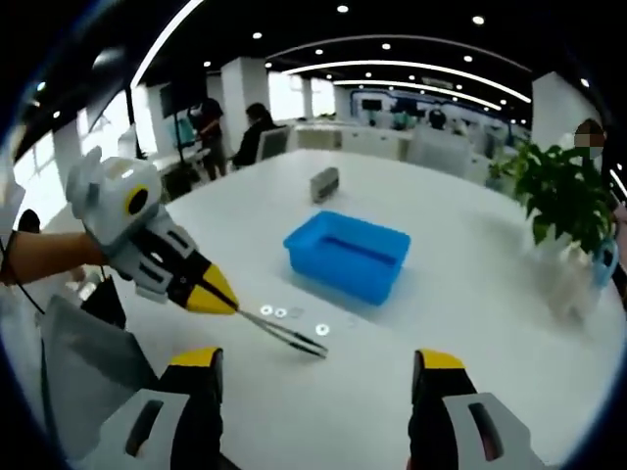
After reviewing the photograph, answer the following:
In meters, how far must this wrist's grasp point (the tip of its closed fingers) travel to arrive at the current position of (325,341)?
0.122

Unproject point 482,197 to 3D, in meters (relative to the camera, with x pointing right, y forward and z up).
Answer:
(0.660, 0.613, 0.208)

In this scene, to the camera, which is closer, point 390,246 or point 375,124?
point 390,246

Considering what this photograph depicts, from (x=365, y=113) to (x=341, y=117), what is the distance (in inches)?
51.43

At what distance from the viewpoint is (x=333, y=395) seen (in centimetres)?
18.1

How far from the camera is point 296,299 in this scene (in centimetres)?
29.0

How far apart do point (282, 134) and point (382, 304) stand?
1773 mm

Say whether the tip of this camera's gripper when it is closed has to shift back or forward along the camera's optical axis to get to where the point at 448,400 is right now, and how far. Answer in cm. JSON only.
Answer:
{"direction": "back", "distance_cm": 7.4}

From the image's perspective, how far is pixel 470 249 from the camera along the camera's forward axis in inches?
14.39

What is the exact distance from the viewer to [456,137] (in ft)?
3.383

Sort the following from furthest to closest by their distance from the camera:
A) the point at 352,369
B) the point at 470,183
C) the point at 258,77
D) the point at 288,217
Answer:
the point at 258,77, the point at 470,183, the point at 288,217, the point at 352,369

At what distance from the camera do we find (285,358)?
217 millimetres

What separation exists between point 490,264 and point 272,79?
5.116 m

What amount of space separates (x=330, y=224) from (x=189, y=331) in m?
0.300

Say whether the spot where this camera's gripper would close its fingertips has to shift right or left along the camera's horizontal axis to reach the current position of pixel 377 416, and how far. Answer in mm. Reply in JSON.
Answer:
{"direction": "right", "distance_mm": 59}

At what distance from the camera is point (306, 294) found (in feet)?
0.973

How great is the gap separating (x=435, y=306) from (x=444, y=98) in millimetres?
5384

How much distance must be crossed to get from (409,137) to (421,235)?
2.294 meters

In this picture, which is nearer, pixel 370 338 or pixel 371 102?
pixel 370 338

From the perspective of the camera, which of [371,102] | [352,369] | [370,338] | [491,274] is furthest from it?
[371,102]

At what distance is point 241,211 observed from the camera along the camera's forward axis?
1.707ft

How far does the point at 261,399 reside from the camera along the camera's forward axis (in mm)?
174

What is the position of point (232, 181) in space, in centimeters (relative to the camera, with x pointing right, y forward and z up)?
(-32.7, 73.0, 26.4)

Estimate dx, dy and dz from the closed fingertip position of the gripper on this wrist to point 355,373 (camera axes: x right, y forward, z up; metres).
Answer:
(0.039, 0.075, -0.077)

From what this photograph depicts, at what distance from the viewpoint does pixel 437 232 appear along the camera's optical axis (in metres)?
0.415

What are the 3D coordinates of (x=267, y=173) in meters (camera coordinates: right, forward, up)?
(-0.194, 0.773, 0.301)

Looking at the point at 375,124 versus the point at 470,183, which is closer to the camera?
the point at 470,183
